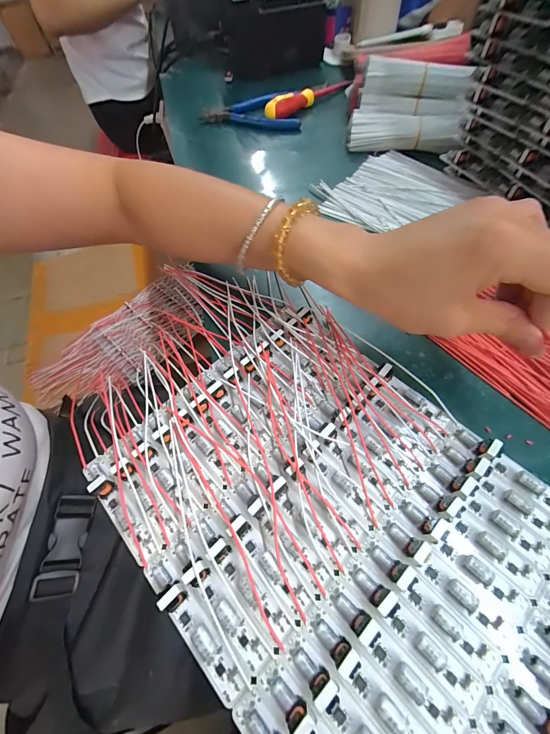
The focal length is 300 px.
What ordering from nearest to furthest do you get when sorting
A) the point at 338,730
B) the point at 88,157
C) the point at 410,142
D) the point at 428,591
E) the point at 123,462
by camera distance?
the point at 338,730 → the point at 428,591 → the point at 123,462 → the point at 88,157 → the point at 410,142

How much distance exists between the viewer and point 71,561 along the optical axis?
25.8cm

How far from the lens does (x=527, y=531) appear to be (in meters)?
0.17

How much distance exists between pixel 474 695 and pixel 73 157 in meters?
0.39

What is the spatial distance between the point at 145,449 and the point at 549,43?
38.7cm

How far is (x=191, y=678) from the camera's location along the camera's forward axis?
0.912 ft

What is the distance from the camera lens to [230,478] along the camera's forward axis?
0.19 meters

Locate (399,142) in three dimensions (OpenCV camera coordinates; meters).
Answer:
(0.142, -0.256, 0.347)

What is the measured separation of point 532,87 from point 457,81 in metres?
0.13

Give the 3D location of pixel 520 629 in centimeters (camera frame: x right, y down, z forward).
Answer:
(11.9, 12.7, 14.7)

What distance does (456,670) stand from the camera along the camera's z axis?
5.55 inches

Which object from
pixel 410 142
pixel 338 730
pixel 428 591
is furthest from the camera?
pixel 410 142

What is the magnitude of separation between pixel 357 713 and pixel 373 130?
0.49 metres

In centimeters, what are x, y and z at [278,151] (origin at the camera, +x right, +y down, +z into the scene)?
(0.5, -28.1, 39.6)

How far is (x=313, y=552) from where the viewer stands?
16.8 centimetres

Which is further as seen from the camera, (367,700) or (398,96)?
(398,96)

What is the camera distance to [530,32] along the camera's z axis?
0.21 m

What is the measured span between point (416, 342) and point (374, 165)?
219 mm

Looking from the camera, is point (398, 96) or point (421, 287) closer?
point (421, 287)

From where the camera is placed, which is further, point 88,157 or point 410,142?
point 410,142

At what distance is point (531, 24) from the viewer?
0.21 meters

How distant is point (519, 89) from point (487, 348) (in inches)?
8.28

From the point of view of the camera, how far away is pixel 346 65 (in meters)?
0.45
